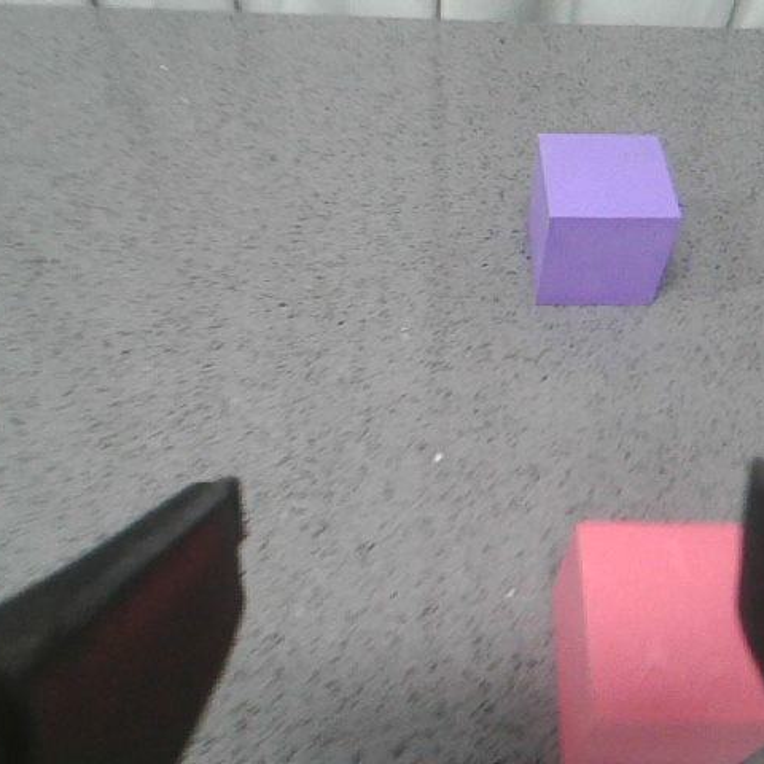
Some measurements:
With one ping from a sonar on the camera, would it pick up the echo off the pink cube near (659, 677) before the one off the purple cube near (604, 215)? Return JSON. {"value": "yes"}
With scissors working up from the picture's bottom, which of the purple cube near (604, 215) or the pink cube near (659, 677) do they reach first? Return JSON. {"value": "the pink cube"}
